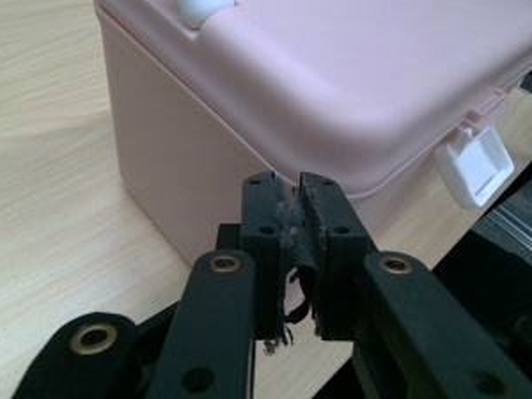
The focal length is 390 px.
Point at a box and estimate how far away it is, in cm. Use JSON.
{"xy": [337, 73], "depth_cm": 11.8}
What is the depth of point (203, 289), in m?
0.07
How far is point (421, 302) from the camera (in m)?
0.06
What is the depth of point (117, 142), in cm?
22.8
